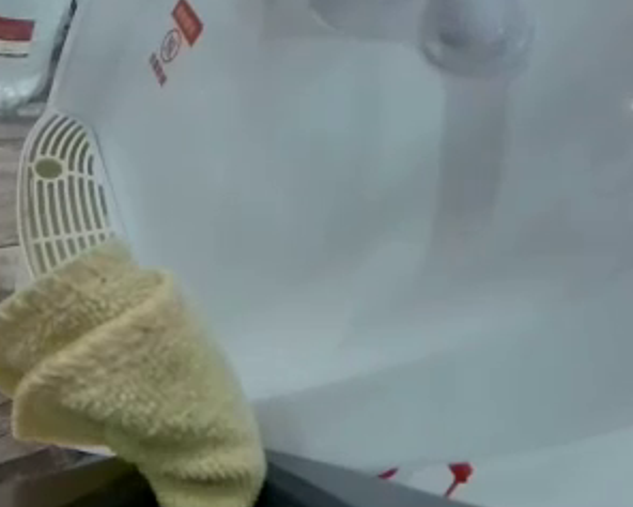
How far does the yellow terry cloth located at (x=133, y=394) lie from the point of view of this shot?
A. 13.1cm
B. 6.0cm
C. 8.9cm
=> B
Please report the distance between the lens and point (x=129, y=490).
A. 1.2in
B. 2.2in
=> B
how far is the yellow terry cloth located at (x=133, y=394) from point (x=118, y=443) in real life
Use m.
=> 0.017m
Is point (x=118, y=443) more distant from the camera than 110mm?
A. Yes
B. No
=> B
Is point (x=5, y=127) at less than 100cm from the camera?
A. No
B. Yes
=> B
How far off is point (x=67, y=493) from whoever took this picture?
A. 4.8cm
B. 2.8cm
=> A
